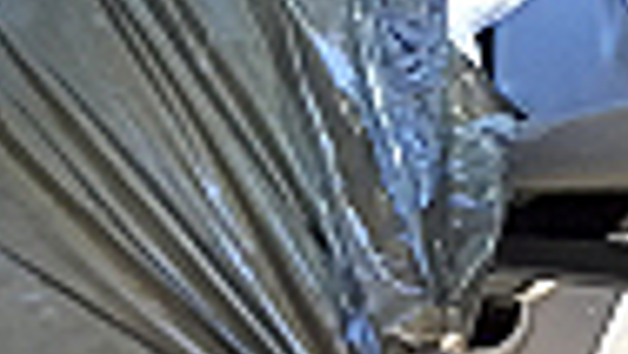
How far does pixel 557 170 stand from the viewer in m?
0.232

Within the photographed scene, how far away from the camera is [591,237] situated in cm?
25.1

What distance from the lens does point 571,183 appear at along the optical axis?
0.775 feet

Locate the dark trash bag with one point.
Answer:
(43, 223)

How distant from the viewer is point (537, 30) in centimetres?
57.8

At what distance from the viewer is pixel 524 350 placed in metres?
0.531

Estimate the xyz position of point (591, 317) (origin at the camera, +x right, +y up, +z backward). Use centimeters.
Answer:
(25.6, -13.1, -57.6)

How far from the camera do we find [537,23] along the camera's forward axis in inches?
22.78

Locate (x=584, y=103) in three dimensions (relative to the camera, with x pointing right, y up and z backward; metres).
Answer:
(0.252, 0.068, -0.598)

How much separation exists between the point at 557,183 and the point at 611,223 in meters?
0.048

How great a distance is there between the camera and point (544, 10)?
58.3cm

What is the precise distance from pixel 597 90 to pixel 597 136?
1.324 feet

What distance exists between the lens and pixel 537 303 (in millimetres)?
549
